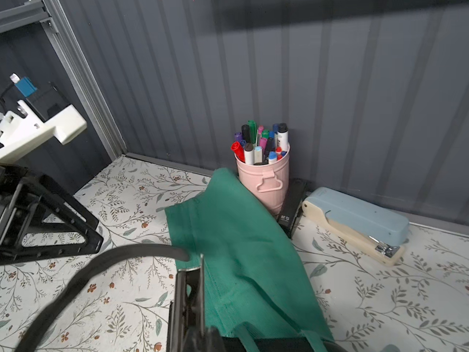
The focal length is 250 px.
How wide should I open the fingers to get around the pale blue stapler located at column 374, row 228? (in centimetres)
Somewhere near 6.4 centimetres.

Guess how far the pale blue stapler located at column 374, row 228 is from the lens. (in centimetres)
It's roughly 34.2 centimetres from the lens.

